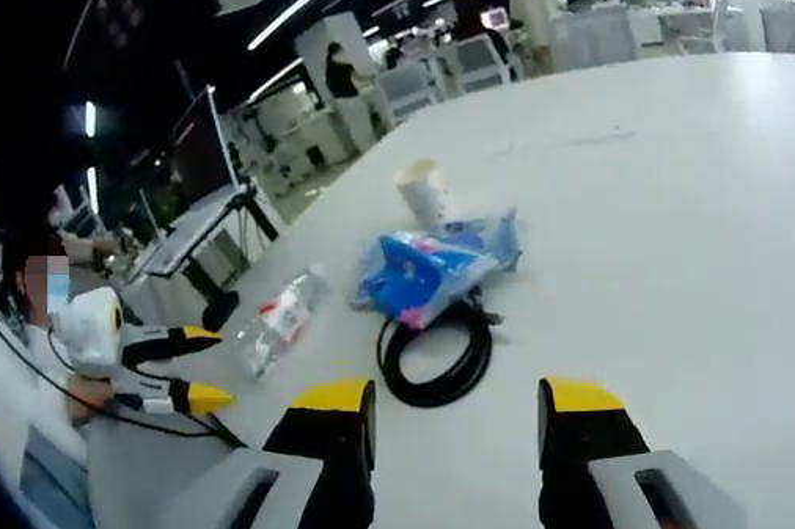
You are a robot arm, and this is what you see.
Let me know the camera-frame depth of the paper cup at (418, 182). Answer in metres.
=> Estimated at 0.41 metres.
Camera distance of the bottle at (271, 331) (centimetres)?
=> Roughly 34 centimetres from the viewpoint.
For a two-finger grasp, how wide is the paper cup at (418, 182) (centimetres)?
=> My estimate is 5 centimetres.
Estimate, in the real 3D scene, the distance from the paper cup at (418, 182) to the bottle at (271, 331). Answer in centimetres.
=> roughly 26 centimetres
